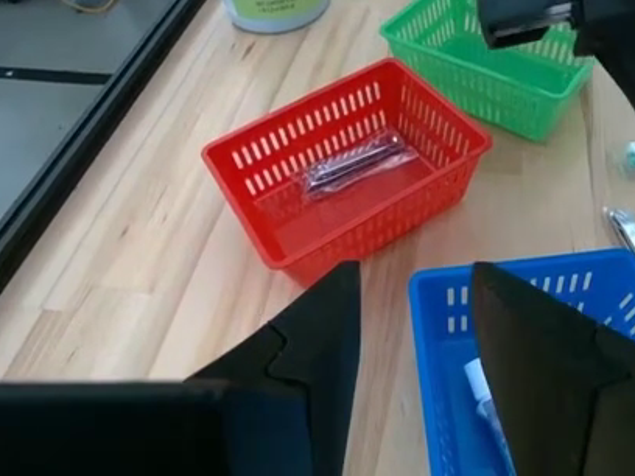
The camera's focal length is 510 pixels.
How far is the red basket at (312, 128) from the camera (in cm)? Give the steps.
Actual size ≈ 11.3 cm
Opposite edges: (317, 92), (393, 239)
Size in pixels = √((393 - 317)² + (239 - 92)²) = 165 px
Distance from the camera = focal length × actual size / size in pixels = 510 × 11.3 / 165 = 34.9 cm
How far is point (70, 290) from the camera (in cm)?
33.2
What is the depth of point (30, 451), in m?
0.036
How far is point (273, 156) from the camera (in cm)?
35.0
